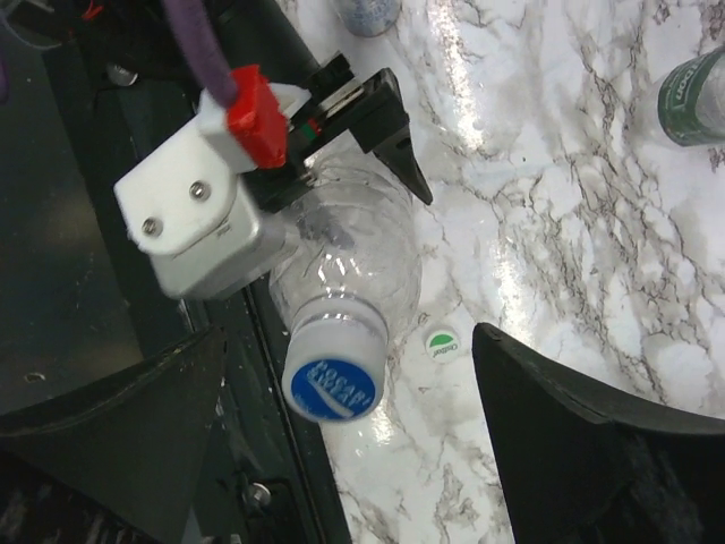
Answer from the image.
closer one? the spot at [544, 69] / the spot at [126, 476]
The spot at [126, 476].

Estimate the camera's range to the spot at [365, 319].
Approximately 13.8 centimeters.

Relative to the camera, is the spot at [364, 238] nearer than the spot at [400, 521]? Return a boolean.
True

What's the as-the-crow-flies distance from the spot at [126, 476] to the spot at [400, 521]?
Approximately 42.7 centimeters.

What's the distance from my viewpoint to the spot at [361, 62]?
Approximately 37.2 centimeters.

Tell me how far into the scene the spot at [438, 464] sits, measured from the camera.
Approximately 43.1 centimeters.

